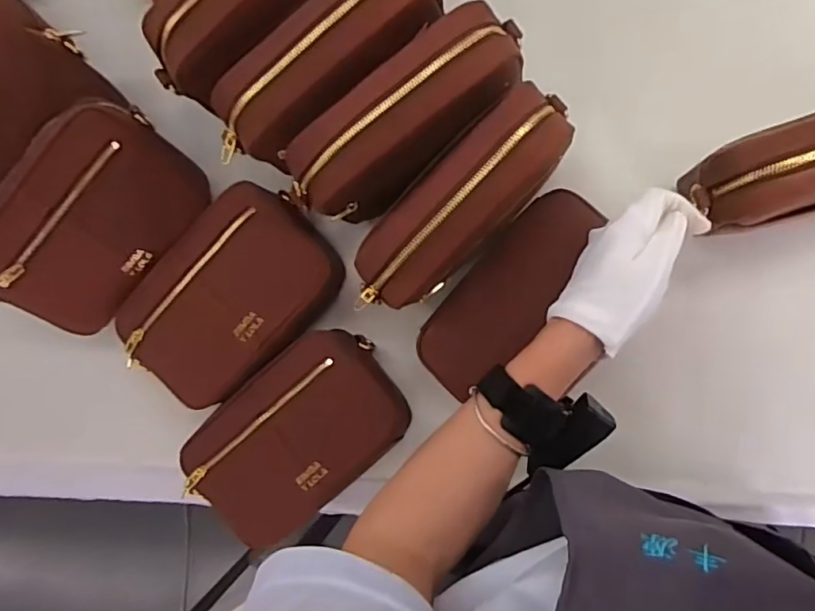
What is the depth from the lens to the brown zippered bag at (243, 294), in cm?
52.7
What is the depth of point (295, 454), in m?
0.49
